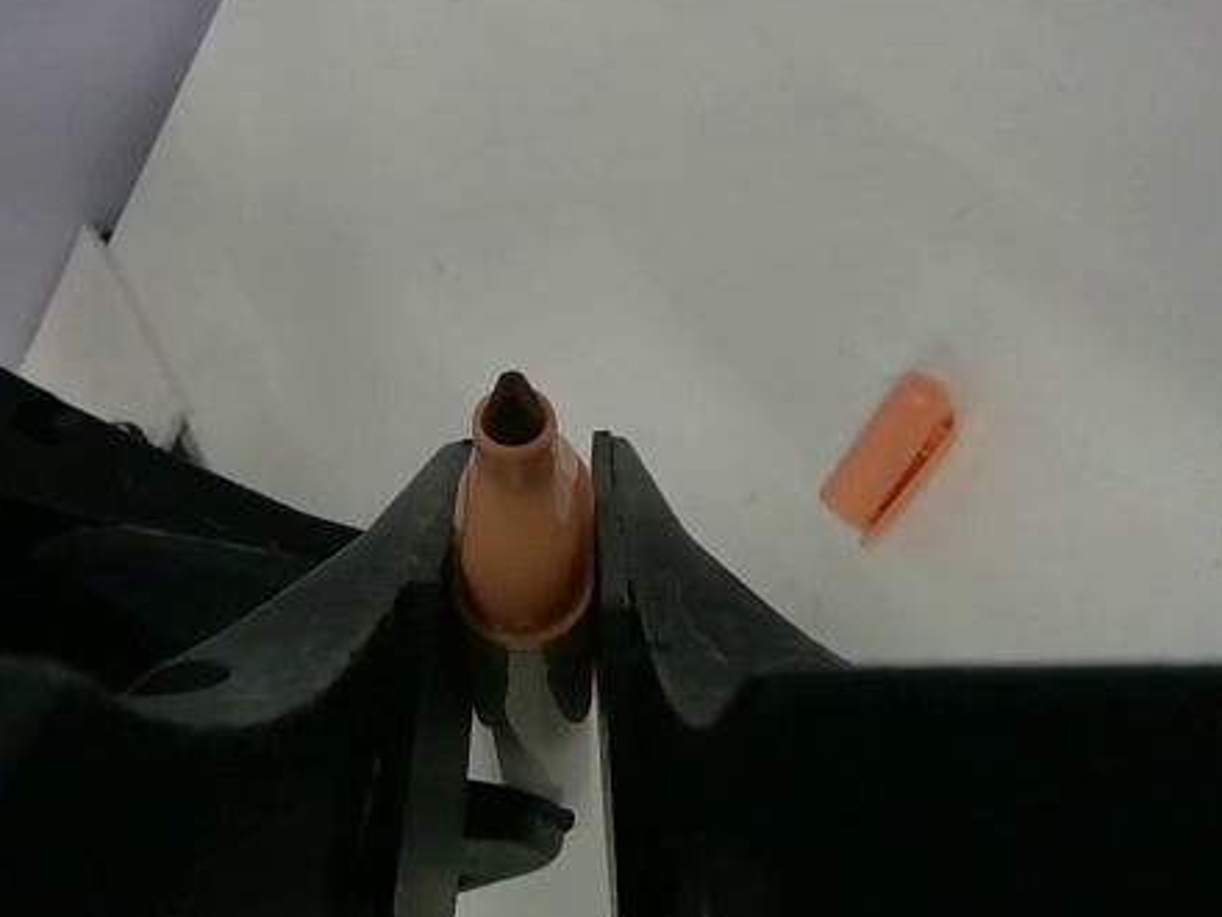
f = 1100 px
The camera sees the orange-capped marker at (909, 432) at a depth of 27.0 cm.
